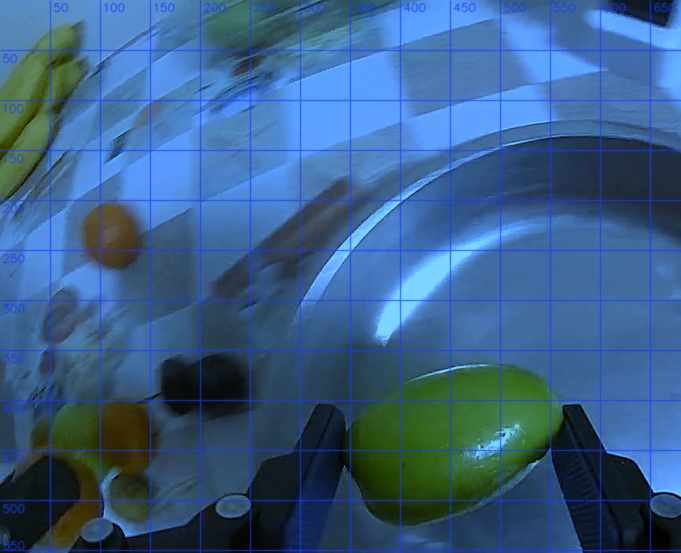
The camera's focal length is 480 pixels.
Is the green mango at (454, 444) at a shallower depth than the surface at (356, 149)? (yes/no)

Yes

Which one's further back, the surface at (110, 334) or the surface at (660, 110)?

I think the surface at (110, 334).

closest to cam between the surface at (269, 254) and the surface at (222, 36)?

The closer one is the surface at (269, 254).

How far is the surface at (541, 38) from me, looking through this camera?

The camera is 22.4cm from the surface at (541, 38).

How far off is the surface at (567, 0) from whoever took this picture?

Close to 22.8cm.

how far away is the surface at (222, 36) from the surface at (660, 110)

roughly 27.3cm

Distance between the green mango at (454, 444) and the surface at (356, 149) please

Just about 17.5cm.

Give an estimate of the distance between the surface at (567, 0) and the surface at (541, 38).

Approximately 4.1cm.

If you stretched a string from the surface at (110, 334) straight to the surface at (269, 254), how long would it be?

The distance is about 12.1cm.

